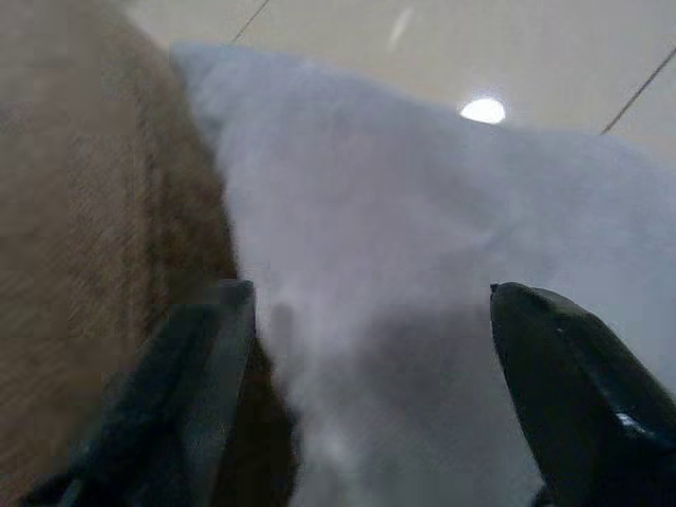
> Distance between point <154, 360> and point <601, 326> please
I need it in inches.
roughly 2.9 in
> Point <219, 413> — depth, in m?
The depth is 0.081 m.
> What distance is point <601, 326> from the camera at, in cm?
Close to 7.5 cm.
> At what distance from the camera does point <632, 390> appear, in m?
It's 0.064 m away.
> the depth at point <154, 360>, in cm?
Around 6.7 cm.
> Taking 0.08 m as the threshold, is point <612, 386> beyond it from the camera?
no
